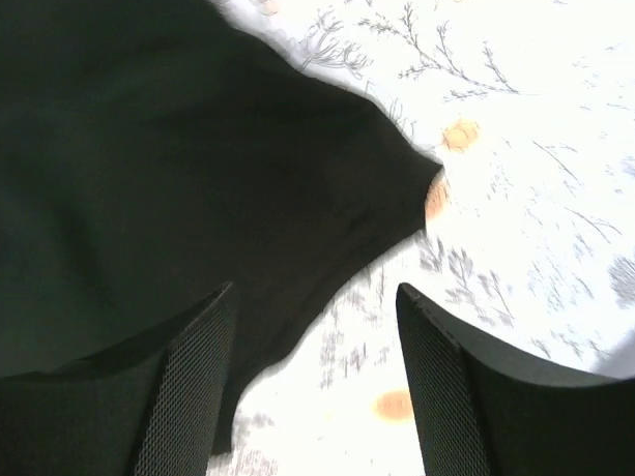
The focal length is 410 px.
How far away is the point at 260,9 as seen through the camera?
19.8 cm

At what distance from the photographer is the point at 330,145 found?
0.223 metres

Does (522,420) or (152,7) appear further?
(152,7)

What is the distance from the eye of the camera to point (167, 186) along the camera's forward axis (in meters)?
0.225

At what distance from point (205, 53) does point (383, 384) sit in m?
0.250

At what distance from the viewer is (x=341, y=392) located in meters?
0.304

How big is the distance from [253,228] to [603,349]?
0.291m

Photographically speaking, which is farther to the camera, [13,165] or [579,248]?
[579,248]

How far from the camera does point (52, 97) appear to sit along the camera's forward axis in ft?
0.652

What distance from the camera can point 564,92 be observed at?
0.232m

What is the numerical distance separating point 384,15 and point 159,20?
11.1 centimetres

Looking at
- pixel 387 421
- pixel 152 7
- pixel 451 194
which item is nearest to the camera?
pixel 152 7

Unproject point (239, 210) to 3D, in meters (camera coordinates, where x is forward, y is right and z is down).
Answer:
(0.235, -0.045, -0.016)

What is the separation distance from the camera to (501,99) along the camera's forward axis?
230mm

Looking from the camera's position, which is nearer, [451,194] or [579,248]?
[451,194]

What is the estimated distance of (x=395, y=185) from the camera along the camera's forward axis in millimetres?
234

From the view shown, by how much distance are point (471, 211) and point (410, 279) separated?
59 mm

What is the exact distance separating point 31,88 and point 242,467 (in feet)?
0.973

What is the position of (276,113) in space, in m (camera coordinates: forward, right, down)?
(0.214, -0.022, -0.066)

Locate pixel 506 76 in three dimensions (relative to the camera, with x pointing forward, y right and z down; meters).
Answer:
(0.225, 0.105, -0.090)

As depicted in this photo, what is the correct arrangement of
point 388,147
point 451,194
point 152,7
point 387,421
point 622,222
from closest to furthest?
1. point 152,7
2. point 388,147
3. point 451,194
4. point 622,222
5. point 387,421

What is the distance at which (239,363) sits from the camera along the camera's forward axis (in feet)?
0.916

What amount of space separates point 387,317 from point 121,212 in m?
0.181
